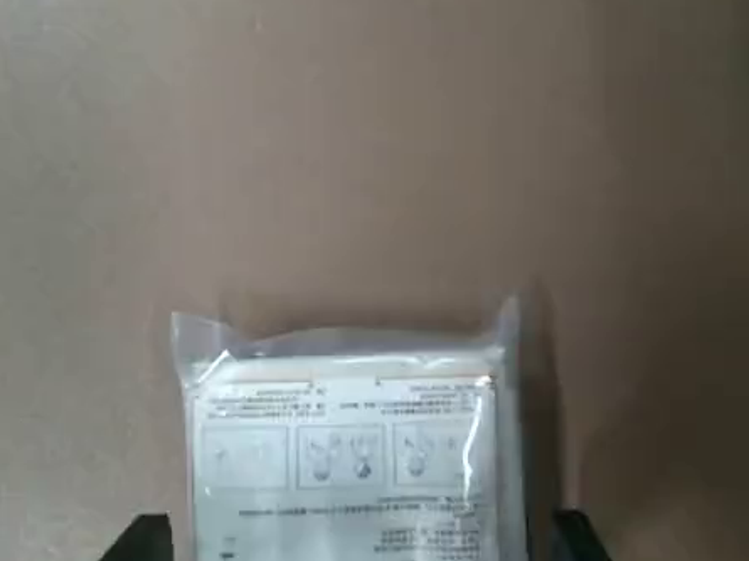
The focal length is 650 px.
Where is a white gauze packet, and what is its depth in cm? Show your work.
Location: (349, 541)
Edges: (190, 508), (526, 496)
Size in the image = √((526 - 190)² + (508 - 496)²) = 336 px
True size ≈ 7.5 cm
Distance = focal length · true size / size in the image = 650 · 7.5 / 336 = 14.5 cm
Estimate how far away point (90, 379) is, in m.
0.162
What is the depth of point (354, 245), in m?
0.160
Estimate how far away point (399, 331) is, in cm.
15.9
